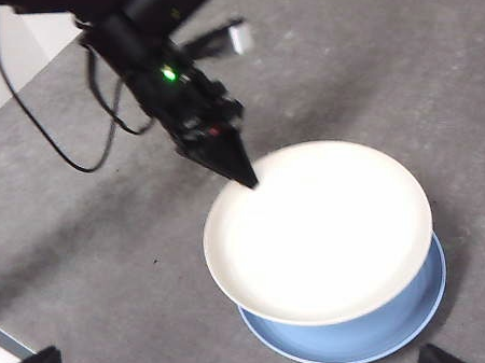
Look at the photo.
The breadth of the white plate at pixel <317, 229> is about 195 millimetres.
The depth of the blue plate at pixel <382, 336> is 436 millimetres.
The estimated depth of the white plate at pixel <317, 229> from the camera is 441 millimetres.
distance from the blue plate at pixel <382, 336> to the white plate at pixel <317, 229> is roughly 112 millimetres
